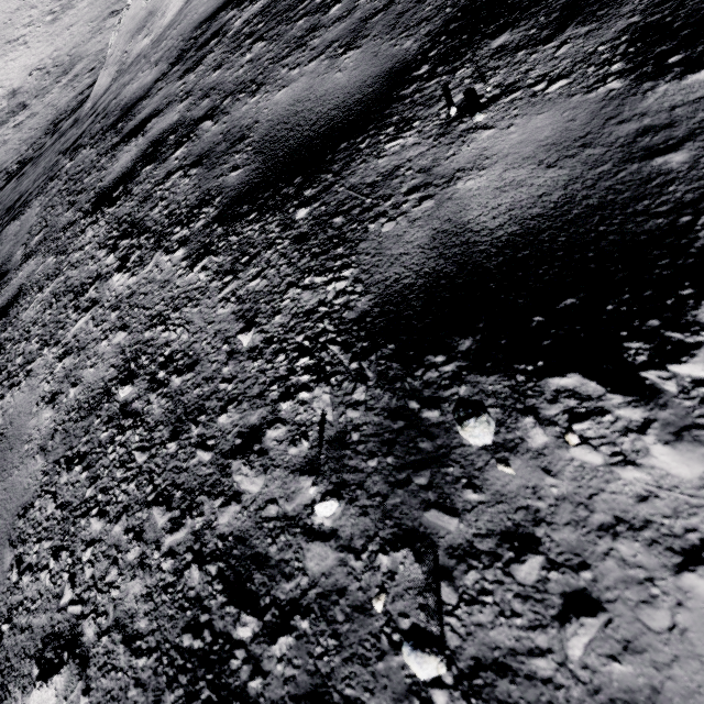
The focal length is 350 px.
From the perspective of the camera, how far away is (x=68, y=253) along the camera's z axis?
266 cm

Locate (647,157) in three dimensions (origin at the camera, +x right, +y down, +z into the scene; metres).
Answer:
(0.60, -0.39, 0.72)

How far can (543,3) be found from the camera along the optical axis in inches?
45.3

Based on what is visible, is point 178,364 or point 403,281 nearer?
point 403,281

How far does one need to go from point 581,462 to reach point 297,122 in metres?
1.79

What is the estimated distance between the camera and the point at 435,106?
1182 mm

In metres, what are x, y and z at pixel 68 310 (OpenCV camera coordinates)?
(-1.69, -0.25, 2.10)

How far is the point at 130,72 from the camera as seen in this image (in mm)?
5652

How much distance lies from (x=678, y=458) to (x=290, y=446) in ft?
2.28

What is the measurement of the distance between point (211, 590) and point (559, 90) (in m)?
1.50

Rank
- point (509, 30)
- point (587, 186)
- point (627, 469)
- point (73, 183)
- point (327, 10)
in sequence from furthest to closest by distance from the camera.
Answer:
point (73, 183), point (327, 10), point (509, 30), point (587, 186), point (627, 469)

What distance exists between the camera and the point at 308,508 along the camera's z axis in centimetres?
74

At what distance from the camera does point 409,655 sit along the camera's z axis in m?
0.47

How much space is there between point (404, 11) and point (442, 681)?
2.36m

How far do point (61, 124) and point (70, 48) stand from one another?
22.2 meters

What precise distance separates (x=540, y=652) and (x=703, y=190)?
0.78 metres

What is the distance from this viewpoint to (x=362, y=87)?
150 cm

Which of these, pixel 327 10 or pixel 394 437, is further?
pixel 327 10

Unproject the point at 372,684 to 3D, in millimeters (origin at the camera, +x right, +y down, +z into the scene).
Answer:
(31, 505, 534)

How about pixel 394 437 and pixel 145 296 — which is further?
pixel 145 296

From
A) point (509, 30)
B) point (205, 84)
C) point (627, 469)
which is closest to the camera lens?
point (627, 469)

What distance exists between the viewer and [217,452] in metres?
0.96

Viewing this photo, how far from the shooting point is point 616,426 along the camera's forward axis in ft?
1.71
